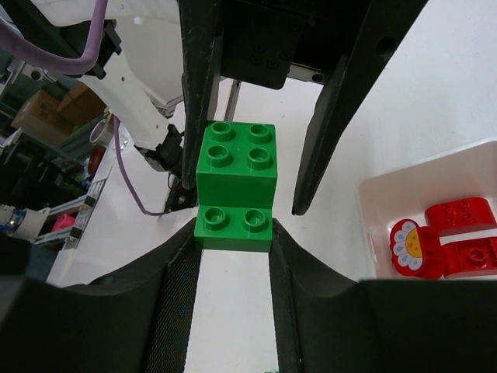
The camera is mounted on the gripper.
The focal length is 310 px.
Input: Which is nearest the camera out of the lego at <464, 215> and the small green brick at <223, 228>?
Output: the small green brick
